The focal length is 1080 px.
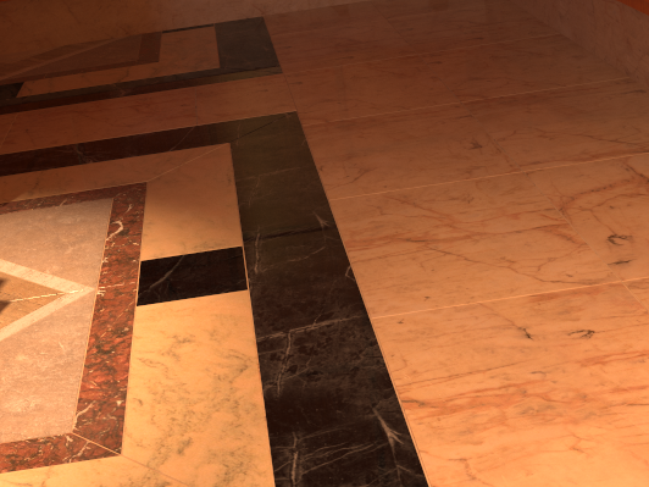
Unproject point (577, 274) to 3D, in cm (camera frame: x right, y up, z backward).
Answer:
(51, -6, -223)

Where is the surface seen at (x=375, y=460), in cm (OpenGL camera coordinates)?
(8, -34, -172)

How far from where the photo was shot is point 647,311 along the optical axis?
6.75ft

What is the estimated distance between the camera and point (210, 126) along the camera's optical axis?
11.3 feet

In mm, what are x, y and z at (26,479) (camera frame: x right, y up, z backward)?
(-488, -385, -1765)

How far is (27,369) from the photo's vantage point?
210 cm

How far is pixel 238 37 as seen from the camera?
461 cm

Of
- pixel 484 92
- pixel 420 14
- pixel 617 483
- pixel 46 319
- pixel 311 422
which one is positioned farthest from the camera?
pixel 420 14

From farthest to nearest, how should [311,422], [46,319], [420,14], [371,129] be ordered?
1. [420,14]
2. [371,129]
3. [46,319]
4. [311,422]

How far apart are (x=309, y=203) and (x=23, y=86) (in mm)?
1984

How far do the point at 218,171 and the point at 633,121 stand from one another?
3.80 ft

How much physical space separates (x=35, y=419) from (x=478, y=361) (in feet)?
2.62

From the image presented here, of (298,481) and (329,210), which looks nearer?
(298,481)

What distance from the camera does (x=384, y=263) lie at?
2.37m

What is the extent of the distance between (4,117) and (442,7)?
1941 mm

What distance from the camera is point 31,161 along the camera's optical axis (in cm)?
333

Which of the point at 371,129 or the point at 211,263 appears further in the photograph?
the point at 371,129

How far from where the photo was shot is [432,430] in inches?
70.0

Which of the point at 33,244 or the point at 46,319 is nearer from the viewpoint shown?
the point at 46,319

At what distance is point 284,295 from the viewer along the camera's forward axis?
228 cm

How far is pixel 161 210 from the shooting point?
9.22ft

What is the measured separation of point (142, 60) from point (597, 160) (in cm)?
225

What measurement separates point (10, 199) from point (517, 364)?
1674 mm
